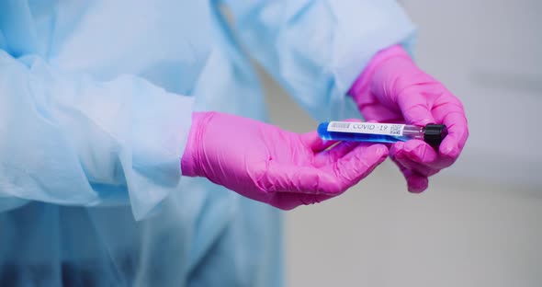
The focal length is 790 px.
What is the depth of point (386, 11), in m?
0.895
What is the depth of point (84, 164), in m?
0.720
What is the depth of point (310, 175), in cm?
71.8
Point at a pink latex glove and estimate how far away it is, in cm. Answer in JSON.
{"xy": [275, 160], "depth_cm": 76.6}
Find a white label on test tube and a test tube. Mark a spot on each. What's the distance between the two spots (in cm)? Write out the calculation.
White label on test tube: at (366, 128), depth ≈ 74.7 cm
Test tube: at (381, 132), depth ≈ 74.7 cm
Offset in the image plane ≈ 1.4 cm
Depth offset = 74.7 - 74.7 = 0.0 cm
Distance = sqrt(offset in the image plane^2 + depth offset^2) = sqrt(1.4^2 + 0.0^2) = 1.4 cm
